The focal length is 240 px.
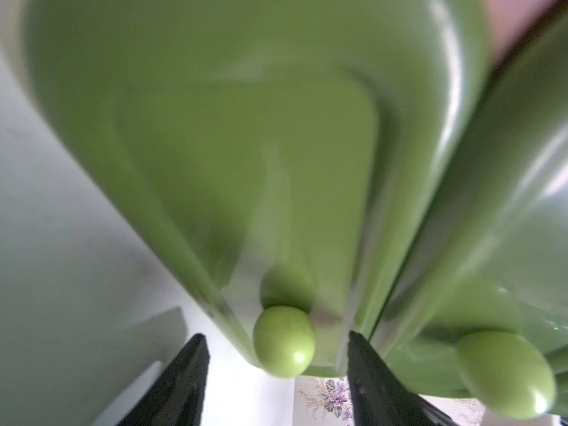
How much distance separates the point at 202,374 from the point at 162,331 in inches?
0.82

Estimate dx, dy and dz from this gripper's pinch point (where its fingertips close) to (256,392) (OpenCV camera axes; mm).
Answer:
(-25, 99, 118)

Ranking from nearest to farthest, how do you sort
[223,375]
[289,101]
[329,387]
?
[289,101]
[223,375]
[329,387]

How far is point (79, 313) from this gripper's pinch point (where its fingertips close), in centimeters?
6.8

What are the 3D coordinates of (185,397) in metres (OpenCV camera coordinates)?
(-0.030, 0.053, 0.074)

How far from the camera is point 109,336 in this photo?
64 millimetres

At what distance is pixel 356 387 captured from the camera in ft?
0.279

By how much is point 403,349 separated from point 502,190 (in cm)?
9.3

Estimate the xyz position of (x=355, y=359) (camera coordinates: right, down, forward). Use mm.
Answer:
(25, 48, 85)

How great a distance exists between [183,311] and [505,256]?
10.9cm

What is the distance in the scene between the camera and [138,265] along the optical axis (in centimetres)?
7.4

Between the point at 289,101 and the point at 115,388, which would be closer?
the point at 289,101

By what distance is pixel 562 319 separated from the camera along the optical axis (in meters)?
0.084

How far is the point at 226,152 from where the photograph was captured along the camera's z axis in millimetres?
47

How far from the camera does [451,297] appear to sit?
0.256 ft

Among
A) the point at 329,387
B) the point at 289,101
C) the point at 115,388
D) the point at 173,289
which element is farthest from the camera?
the point at 329,387

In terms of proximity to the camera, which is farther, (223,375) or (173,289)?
(223,375)

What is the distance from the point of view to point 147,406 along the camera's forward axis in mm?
62

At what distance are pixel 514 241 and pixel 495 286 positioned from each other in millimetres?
22

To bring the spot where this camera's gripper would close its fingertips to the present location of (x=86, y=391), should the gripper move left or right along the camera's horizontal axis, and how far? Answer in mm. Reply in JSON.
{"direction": "left", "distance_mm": 48}

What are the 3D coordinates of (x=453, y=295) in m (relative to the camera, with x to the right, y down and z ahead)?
(0.055, 0.025, 0.077)

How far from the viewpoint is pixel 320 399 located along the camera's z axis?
0.586m

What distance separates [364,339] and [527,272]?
51mm

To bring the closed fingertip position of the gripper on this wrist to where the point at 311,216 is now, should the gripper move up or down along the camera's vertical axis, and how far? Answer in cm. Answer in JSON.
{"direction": "up", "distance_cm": 4.9}

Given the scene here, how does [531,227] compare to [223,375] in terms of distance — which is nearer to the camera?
[531,227]

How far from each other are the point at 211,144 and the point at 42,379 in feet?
0.184

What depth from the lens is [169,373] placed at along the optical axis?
0.239 ft
